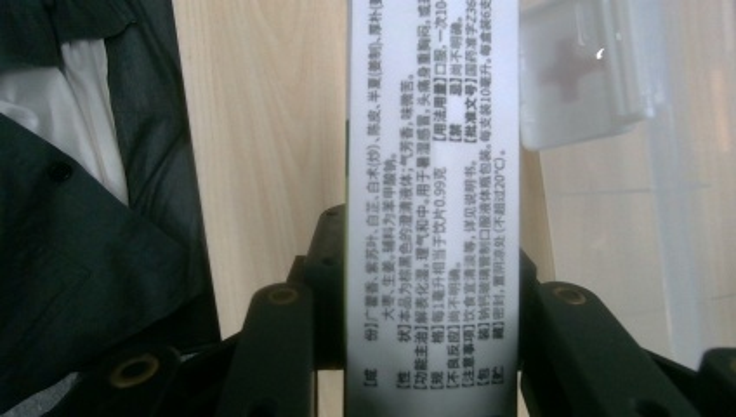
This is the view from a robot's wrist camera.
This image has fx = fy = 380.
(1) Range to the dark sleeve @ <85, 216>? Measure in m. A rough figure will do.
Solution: About 0.28 metres.
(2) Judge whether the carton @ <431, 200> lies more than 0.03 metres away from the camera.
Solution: Yep.
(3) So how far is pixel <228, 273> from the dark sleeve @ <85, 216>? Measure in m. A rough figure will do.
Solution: About 0.14 metres.
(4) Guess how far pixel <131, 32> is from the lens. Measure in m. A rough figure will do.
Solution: About 0.31 metres.
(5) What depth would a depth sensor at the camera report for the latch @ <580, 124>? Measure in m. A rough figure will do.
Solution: About 0.17 metres.
